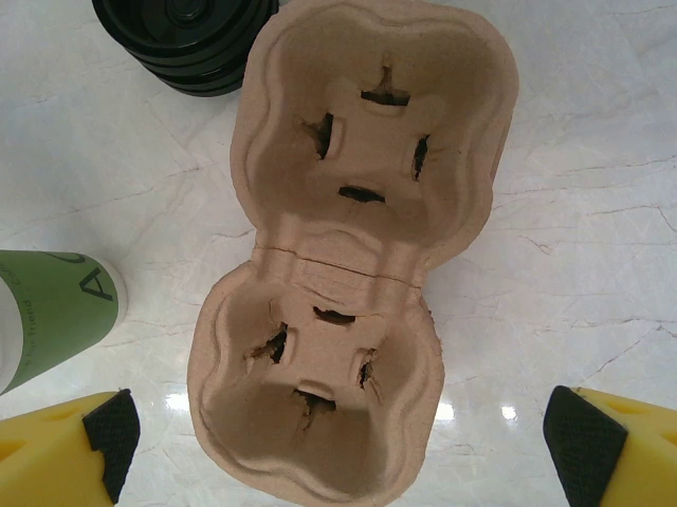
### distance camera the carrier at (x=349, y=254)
Roughly 164 mm

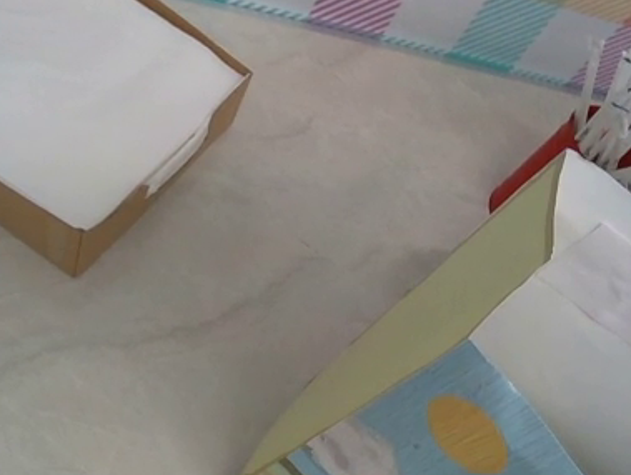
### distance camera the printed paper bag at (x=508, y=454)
Roughly 198 mm

